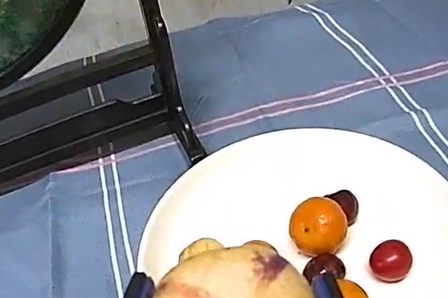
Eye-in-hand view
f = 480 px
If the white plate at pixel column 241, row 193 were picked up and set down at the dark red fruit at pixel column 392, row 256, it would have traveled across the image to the right.
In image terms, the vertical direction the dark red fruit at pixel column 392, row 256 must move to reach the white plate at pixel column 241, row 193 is up.
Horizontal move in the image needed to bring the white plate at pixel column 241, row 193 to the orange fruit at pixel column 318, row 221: right.
